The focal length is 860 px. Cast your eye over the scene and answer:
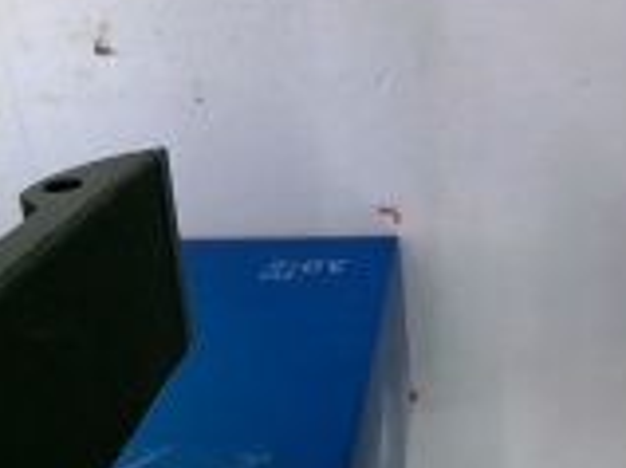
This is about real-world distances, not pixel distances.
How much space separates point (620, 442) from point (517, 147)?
16.4cm

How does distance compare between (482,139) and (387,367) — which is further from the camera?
(482,139)

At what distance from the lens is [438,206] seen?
374 mm

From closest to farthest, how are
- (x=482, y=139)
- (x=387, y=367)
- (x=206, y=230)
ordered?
1. (x=387, y=367)
2. (x=482, y=139)
3. (x=206, y=230)

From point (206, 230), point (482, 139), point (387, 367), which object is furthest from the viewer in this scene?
point (206, 230)

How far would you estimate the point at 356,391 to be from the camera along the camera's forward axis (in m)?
0.28

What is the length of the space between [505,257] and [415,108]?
80 mm

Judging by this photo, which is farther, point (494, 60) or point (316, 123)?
point (316, 123)

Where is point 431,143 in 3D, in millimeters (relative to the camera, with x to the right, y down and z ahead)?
(50, -38, 362)

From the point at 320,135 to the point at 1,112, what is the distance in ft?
0.43

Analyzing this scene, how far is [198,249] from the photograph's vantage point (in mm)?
390

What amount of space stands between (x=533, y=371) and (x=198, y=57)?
0.21 metres

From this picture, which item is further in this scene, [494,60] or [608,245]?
[608,245]

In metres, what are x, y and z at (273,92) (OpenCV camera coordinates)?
(-0.015, -0.059, 0.365)

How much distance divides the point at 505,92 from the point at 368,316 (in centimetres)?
10.9

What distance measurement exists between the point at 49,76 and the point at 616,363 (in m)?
0.28

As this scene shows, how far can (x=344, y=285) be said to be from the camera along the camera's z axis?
346 mm

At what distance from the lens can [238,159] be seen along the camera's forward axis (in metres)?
0.38

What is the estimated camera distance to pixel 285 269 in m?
0.37

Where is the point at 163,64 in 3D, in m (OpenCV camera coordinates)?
(-0.059, -0.070, 0.369)

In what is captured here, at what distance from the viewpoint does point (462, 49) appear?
34.2 centimetres

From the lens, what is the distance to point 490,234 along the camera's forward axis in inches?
14.78

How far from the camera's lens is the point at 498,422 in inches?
16.44
